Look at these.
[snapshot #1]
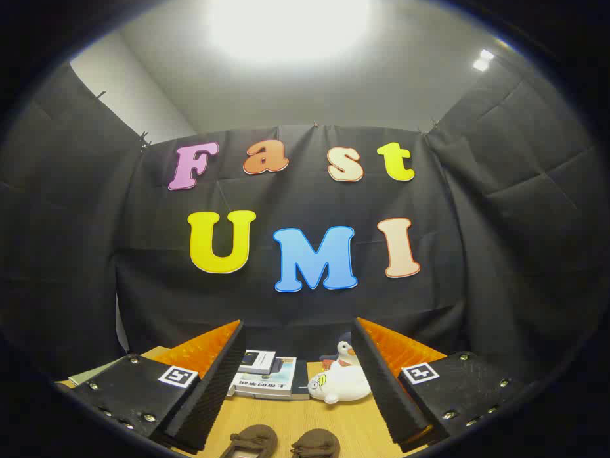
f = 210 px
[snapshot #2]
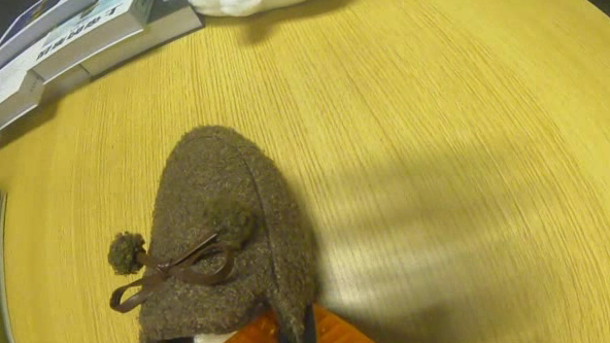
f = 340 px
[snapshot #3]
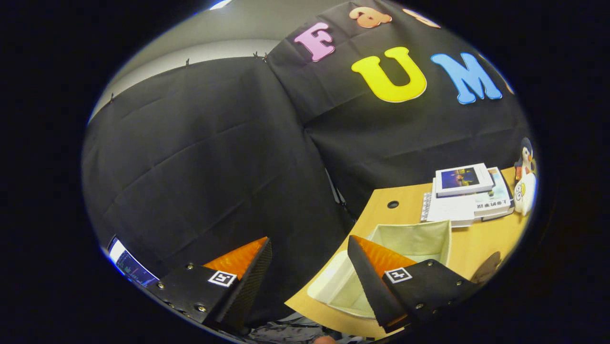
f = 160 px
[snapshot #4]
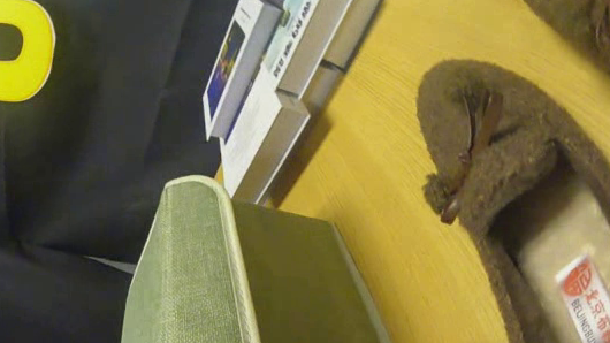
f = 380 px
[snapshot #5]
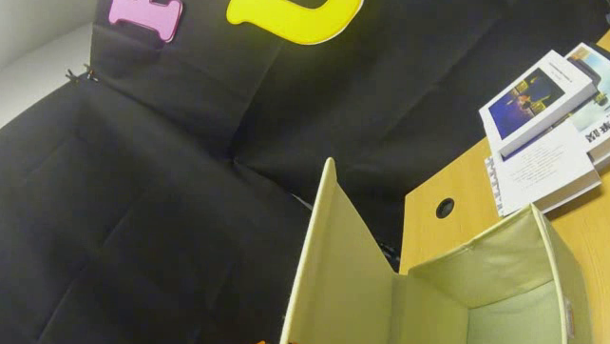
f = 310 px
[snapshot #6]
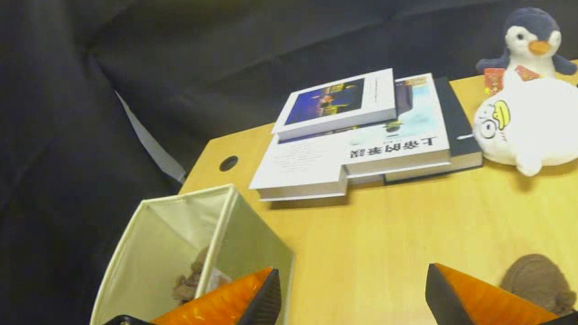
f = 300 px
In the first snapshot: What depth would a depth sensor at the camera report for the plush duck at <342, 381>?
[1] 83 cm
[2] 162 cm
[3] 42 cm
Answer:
3
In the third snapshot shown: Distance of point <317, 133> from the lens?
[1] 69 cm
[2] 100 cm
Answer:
2
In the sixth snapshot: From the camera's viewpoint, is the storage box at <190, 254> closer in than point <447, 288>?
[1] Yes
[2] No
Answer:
2
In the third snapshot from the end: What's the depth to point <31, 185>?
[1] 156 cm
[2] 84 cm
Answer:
2
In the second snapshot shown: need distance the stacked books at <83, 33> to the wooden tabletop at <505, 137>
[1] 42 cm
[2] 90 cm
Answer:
1
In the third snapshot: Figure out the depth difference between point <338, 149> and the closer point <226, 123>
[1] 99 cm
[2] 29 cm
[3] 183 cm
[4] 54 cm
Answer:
2
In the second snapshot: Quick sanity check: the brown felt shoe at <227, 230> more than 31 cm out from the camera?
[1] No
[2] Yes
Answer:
1
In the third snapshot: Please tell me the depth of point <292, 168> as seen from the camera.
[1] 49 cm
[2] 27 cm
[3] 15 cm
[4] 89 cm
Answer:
4
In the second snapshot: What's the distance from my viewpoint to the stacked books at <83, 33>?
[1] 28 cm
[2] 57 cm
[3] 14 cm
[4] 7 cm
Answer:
1
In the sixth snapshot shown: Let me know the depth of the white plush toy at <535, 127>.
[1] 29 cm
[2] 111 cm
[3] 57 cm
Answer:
1
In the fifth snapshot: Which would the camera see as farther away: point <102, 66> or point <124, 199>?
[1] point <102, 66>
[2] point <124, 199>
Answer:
1
